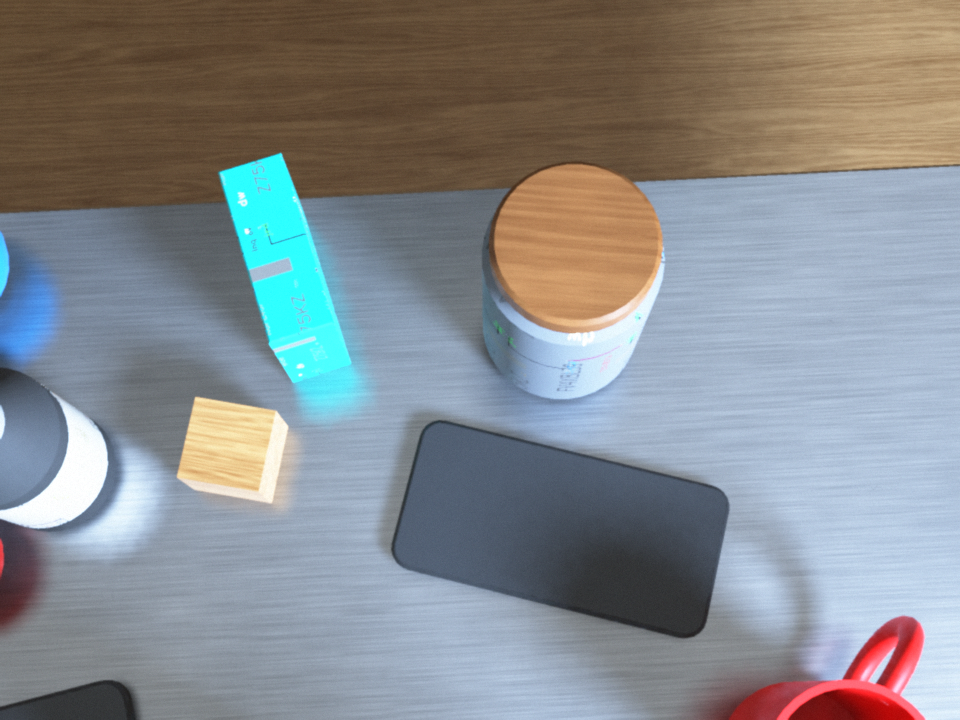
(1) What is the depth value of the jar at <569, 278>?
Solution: Around 52.0 cm
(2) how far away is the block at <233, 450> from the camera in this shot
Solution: Around 59.5 cm
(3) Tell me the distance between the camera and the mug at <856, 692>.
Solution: Around 53.7 cm
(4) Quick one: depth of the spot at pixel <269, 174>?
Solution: Around 58.6 cm
